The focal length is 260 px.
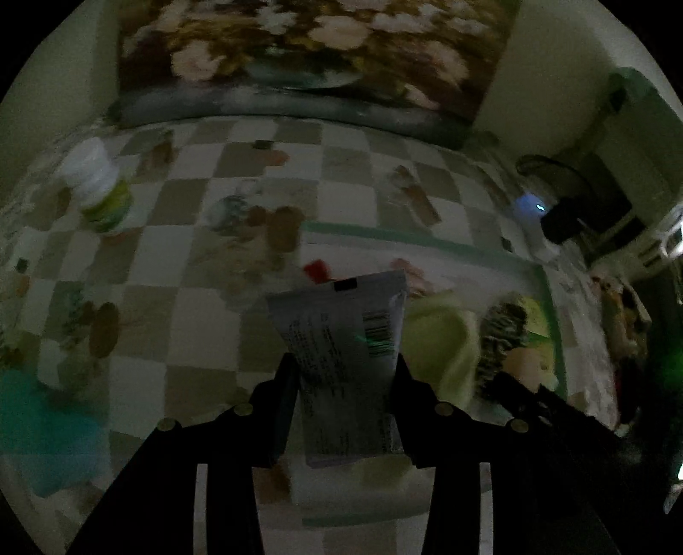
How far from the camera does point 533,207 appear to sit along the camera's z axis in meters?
0.331

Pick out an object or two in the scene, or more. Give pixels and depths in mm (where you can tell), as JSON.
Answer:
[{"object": "green-rimmed tray", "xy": [427, 242], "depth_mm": 247}, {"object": "flat grey-white tube", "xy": [341, 337], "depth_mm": 95}, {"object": "flower painting", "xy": [298, 55]}, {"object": "white bottle", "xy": [100, 188]}, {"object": "ball", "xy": [525, 362]}, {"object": "blue light", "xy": [533, 207], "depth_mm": 332}]

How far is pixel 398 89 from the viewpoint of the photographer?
301mm

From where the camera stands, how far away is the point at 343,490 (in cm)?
16.7

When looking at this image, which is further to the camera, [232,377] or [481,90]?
[481,90]

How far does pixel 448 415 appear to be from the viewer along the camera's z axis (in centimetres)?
7.4

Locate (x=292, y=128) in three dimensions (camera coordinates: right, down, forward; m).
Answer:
(-0.068, -0.233, 0.316)

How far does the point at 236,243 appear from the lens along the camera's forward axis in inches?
9.18

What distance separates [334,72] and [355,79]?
3.3cm

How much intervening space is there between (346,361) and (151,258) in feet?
0.742

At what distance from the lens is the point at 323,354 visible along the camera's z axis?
0.325 ft

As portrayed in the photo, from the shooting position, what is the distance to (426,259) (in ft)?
0.861

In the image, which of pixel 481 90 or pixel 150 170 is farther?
pixel 481 90

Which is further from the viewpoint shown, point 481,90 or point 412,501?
point 481,90

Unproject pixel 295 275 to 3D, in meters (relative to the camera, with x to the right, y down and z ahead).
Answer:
(-0.040, -0.016, 0.232)

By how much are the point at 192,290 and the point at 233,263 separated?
0.046 metres

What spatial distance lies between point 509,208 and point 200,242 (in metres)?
0.441

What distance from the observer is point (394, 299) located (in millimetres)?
87
